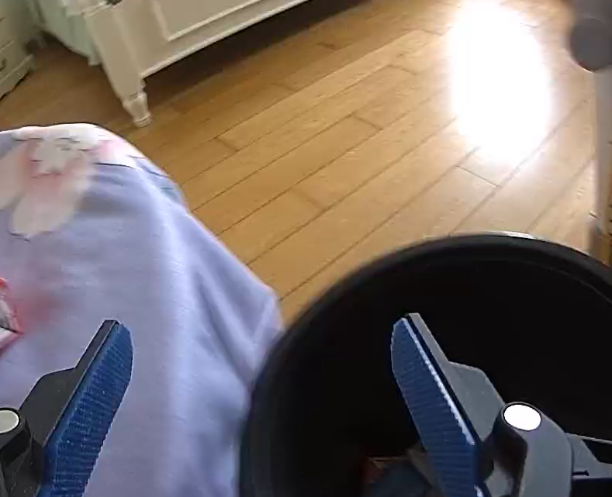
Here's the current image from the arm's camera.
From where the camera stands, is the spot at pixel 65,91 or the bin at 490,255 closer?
That would be the bin at 490,255.
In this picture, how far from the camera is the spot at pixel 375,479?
It's 42.2 cm away.
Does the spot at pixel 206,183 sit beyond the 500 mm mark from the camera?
Yes.
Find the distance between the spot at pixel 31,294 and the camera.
The camera is 21.3 cm from the spot at pixel 31,294.
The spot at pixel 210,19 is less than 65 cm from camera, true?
No.
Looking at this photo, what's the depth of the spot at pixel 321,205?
104.4 cm or so.
